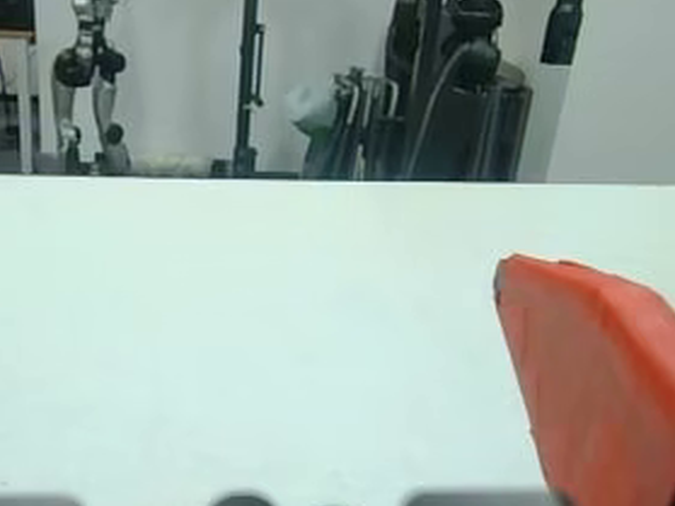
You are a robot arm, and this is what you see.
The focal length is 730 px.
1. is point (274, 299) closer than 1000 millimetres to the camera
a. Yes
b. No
a
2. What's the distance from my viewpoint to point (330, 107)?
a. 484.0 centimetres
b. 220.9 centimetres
b
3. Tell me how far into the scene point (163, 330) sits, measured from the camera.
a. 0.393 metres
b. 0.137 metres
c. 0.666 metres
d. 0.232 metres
a
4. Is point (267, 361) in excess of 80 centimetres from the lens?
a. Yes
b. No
b
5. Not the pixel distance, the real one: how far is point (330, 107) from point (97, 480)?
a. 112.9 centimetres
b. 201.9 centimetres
b
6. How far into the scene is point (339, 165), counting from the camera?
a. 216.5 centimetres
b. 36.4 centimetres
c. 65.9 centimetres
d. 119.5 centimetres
a
